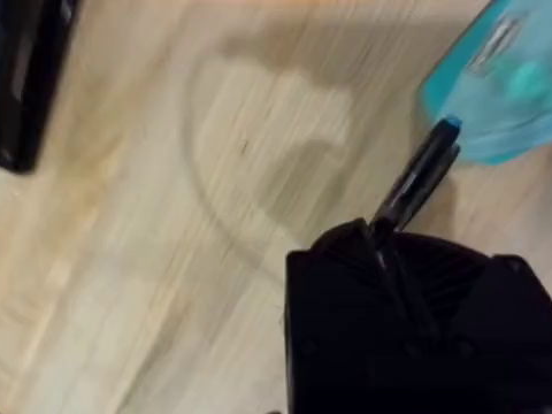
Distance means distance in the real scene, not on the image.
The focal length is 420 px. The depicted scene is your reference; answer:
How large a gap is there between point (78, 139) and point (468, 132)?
28.6 centimetres

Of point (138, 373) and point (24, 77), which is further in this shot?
point (138, 373)

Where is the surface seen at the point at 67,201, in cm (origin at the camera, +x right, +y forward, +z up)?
(-17.5, 35.3, 0.4)

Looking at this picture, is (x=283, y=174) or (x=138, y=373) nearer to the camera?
(x=283, y=174)

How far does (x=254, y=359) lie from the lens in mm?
358

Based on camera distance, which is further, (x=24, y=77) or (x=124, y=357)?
(x=124, y=357)

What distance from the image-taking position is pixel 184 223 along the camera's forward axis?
34.1 centimetres

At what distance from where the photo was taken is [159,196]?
0.339 metres

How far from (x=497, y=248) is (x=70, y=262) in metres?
0.347

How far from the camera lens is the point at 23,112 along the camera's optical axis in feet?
1.048

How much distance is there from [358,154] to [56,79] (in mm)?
237

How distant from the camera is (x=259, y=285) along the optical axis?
343mm

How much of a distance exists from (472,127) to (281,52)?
13.9cm

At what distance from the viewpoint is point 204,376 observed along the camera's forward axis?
370mm

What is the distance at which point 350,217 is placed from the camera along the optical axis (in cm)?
31.7

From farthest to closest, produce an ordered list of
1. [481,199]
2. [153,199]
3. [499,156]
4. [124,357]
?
[124,357]
[153,199]
[481,199]
[499,156]

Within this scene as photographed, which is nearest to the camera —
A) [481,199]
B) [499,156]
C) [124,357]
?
[499,156]

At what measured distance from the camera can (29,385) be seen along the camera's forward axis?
40.4 centimetres

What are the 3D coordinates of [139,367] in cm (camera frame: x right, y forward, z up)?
(-12.3, 37.9, -14.5)

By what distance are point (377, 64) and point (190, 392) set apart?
0.315m

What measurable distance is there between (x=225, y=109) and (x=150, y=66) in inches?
2.57

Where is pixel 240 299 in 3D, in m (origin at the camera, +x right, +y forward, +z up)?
(-0.029, 0.348, -0.077)

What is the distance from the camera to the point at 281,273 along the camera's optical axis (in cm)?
33.6
